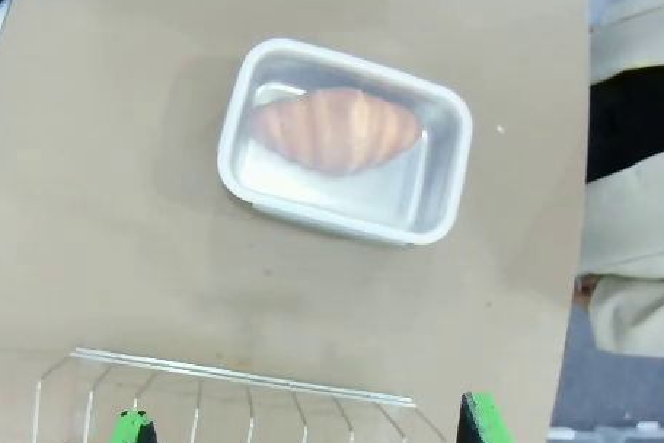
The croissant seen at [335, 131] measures 7.2 centimetres across.
